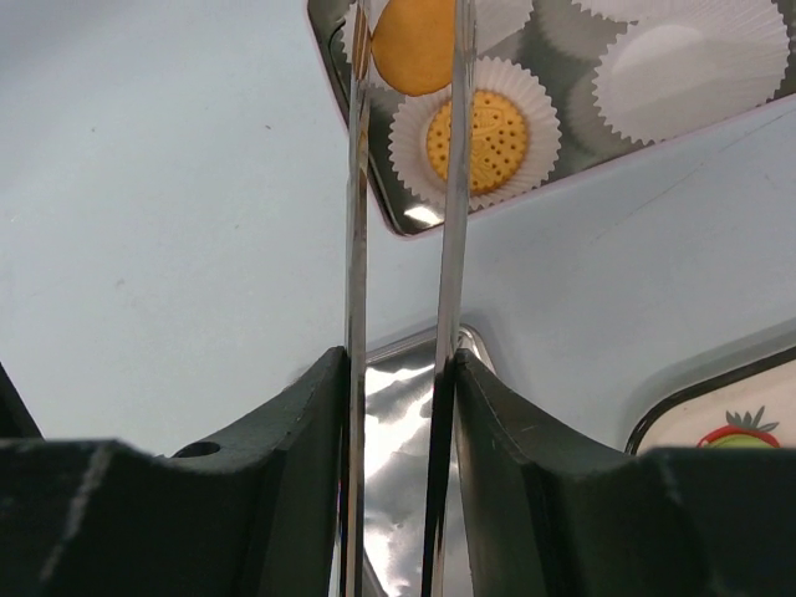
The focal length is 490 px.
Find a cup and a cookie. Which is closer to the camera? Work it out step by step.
Cup: pixel (541, 123), depth ≈ 22.5 cm
Cookie: pixel (417, 45), depth ≈ 17.8 cm
Comparison: 17.8 < 22.5
Closer: cookie
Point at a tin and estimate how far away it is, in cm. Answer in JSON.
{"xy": [404, 214], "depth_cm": 25.4}
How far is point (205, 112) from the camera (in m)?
0.261
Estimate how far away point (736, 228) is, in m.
0.246
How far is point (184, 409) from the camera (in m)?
0.288
